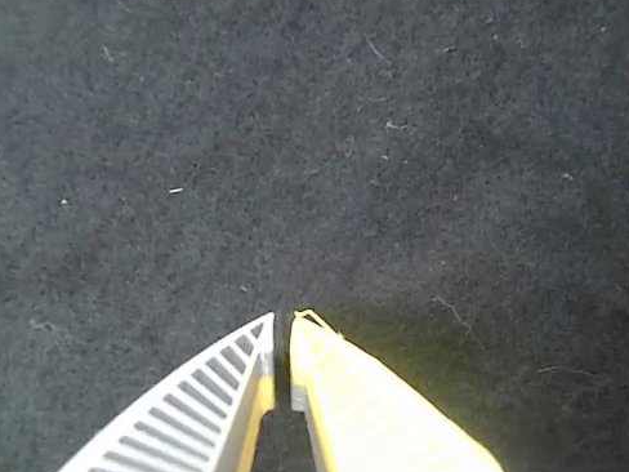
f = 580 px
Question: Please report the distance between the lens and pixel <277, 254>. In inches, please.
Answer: Roughly 5.6 in.

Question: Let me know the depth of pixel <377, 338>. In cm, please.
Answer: Depth: 14.2 cm.

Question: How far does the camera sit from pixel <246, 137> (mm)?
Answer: Around 142 mm.

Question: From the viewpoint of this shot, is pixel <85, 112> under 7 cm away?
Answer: no

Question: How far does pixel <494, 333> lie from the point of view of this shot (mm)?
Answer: Its depth is about 142 mm.

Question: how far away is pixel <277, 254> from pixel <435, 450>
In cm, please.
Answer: It comes to 6.7 cm.

